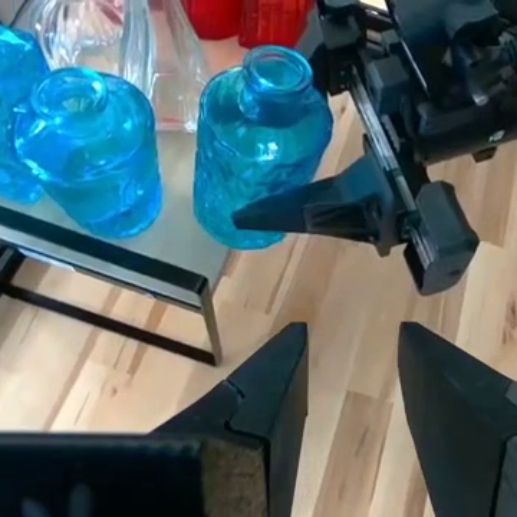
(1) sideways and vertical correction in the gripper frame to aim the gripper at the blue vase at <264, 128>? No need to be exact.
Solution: You'd move 34 mm left and 41 mm up.
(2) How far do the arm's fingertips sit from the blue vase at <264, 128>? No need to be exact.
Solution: I'd put it at 127 mm.
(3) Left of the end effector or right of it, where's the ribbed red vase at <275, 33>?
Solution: Looks like left.
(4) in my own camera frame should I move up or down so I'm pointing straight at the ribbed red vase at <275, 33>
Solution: Up from the camera's view.
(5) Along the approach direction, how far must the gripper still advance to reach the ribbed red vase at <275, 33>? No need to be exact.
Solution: About 296 mm.
